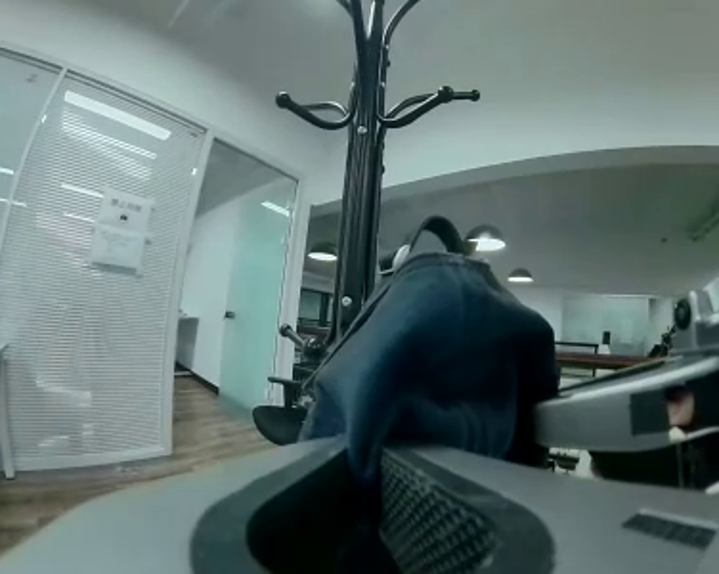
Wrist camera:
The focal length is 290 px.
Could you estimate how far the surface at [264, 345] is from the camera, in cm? 250.5 cm
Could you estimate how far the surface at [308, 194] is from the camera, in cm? 266.3 cm
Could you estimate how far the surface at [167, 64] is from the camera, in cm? 153.7 cm
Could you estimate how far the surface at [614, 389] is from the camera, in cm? 9.4 cm
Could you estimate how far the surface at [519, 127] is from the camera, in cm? 155.9 cm
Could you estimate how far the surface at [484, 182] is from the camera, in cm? 183.6 cm
